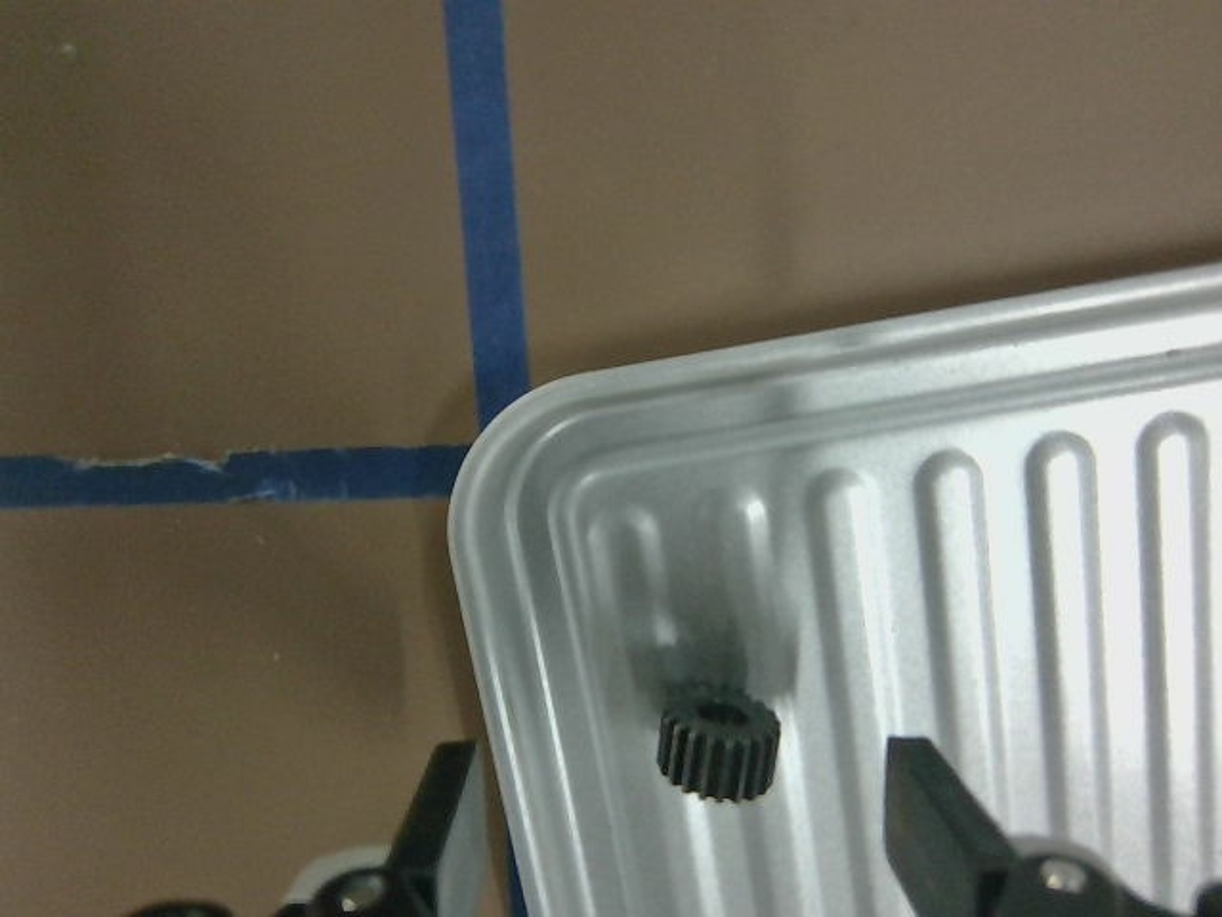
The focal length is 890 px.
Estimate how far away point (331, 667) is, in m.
0.17
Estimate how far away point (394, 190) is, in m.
0.15
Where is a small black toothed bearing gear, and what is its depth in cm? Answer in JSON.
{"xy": [718, 736], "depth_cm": 15.3}
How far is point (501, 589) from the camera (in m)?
0.16
